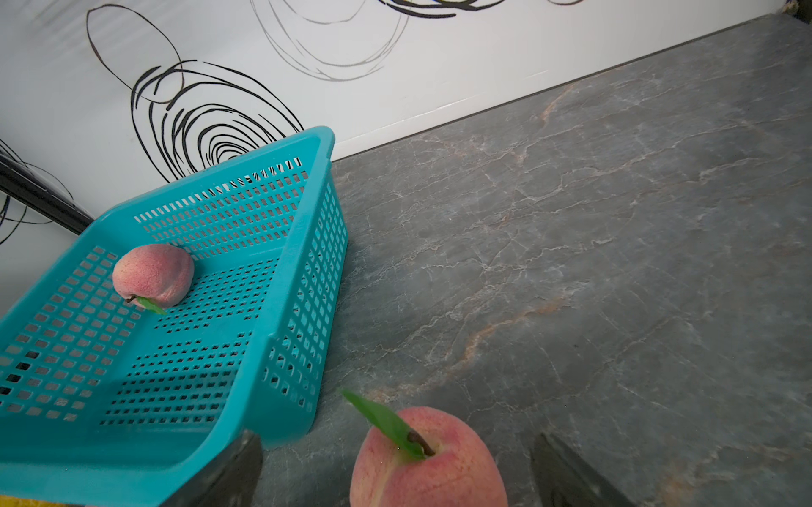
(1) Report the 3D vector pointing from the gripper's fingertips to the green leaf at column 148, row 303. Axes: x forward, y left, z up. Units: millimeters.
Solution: (234, 290, -5)
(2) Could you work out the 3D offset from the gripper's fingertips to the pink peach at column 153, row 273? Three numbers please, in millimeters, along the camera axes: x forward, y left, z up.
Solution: (230, 280, 28)
